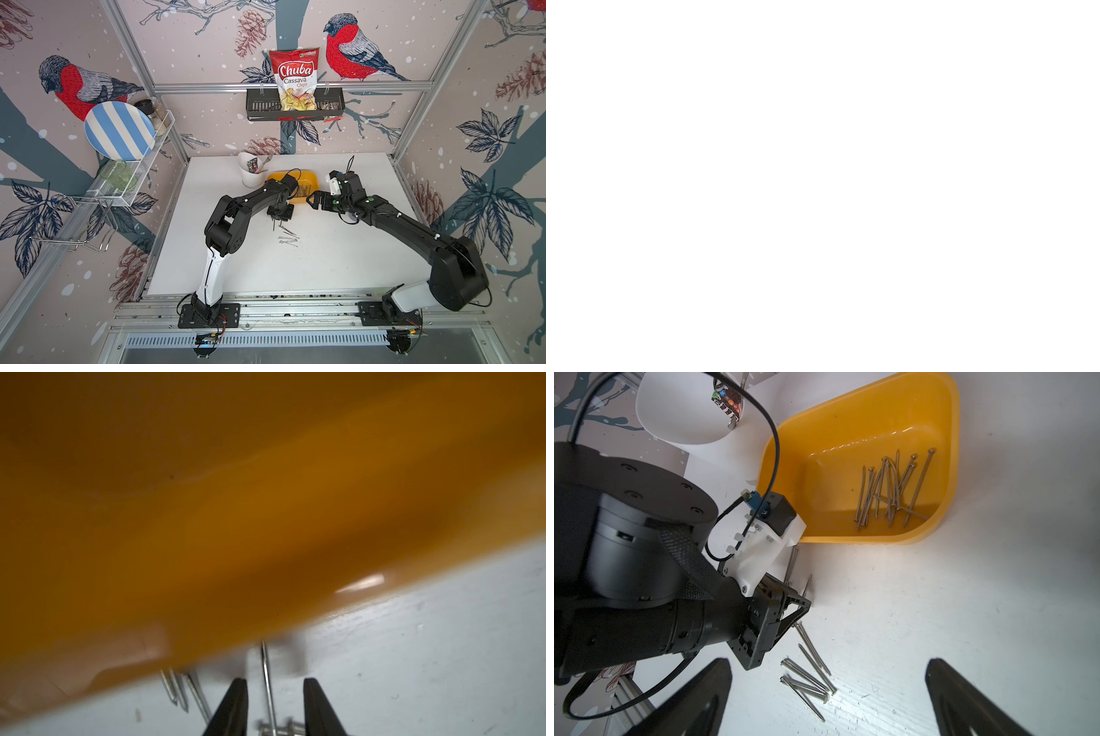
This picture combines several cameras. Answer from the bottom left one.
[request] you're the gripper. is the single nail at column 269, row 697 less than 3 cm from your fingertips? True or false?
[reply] True.
